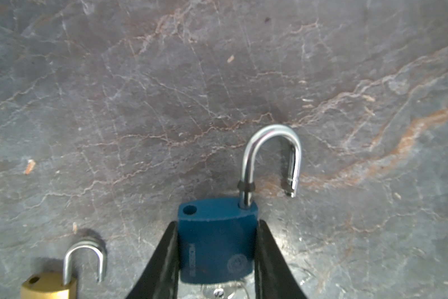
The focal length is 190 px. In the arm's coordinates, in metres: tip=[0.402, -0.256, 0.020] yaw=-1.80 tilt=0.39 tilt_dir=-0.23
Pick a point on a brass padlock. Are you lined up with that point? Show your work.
Brass padlock: at (49, 287)
Going straight down, the gripper lands at: (212, 234)
Error right in the image ≈ -0.087 m
Error up in the image ≈ -0.029 m
Image right, in the arm's axes = (cos(yaw), sin(yaw)) = (cos(-1.80), sin(-1.80)) = (-0.227, -0.974)
Image up, in the arm's axes = (-sin(yaw), cos(yaw)) = (0.974, -0.227)
Move = error right * image right + error up * image up = -0.087 * (-0.227, -0.974) + (-0.029) * (0.974, -0.227) = (-0.008, 0.091) m
Goal = tip + move = (0.402, -0.256) + (-0.008, 0.091) = (0.394, -0.165) m
Distance to move = sqrt((-0.008)^2 + 0.091^2) = 0.091 m
Lined up (within 0.02 m)? 0.091 >= 0.02, so no
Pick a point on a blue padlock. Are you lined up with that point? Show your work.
Blue padlock: at (216, 243)
Going straight down, the gripper lands at: (212, 234)
Error right in the image ≈ 0.002 m
Error up in the image ≈ 0.007 m (measured in the arm's xy plane; from this camera angle, the point appears below the landing spot)
Image right, in the arm's axes = (cos(yaw), sin(yaw)) = (cos(-1.80), sin(-1.80)) = (-0.227, -0.974)
Image up, in the arm's axes = (-sin(yaw), cos(yaw)) = (0.974, -0.227)
Move = error right * image right + error up * image up = 0.002 * (-0.227, -0.974) + 0.007 * (0.974, -0.227) = (0.006, -0.004) m
Goal = tip + move = (0.402, -0.256) + (0.006, -0.004) = (0.408, -0.260) m
Distance to move = sqrt(0.006^2 + (-0.004)^2) = 0.007 m
Lined up (within 0.02 m)? 0.007 < 0.02, so yes
